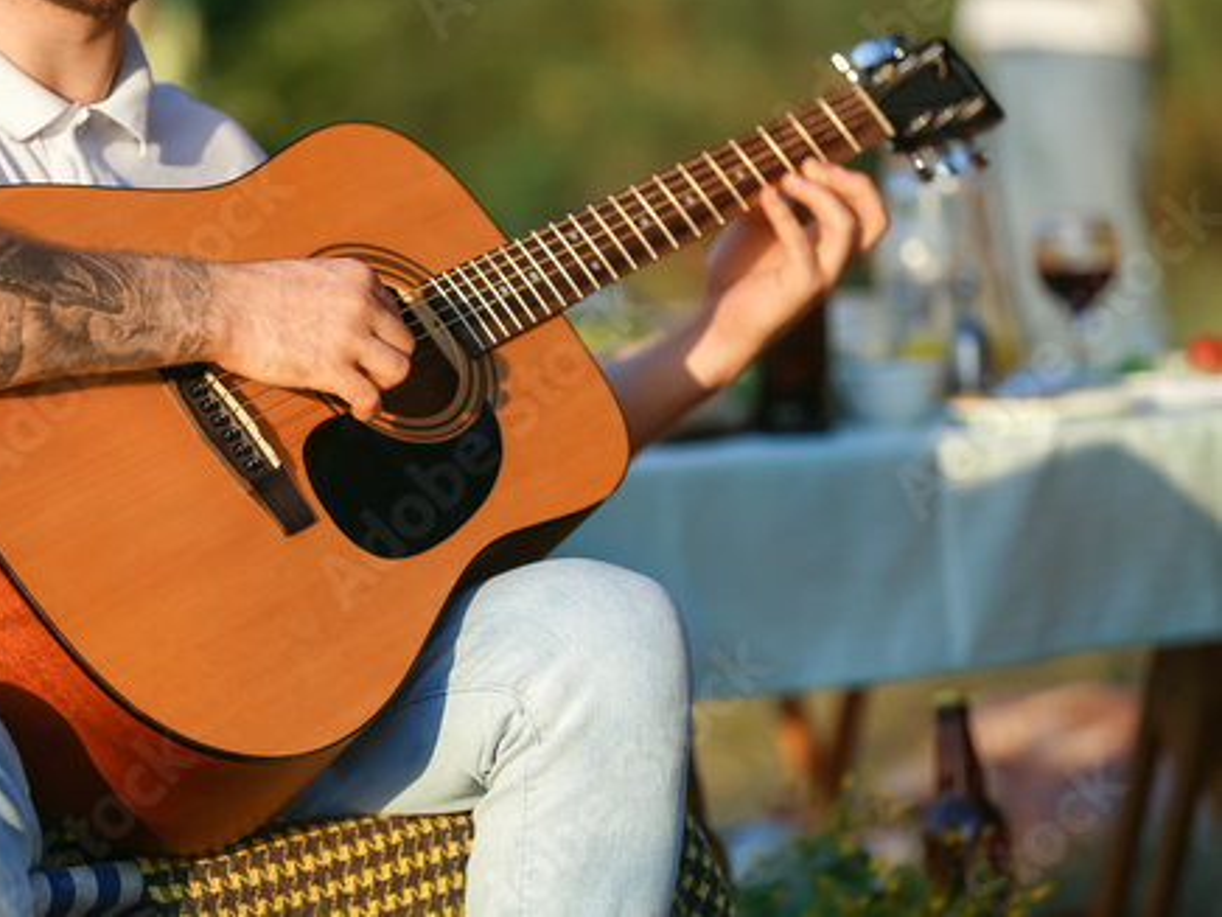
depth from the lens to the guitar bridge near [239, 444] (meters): 2.08
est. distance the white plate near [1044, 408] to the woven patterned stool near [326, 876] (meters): 1.18
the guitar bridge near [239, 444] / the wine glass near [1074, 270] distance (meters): 1.33
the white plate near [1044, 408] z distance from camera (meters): 2.91
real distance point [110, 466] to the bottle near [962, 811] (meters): 1.10
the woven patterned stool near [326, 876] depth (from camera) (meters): 2.10
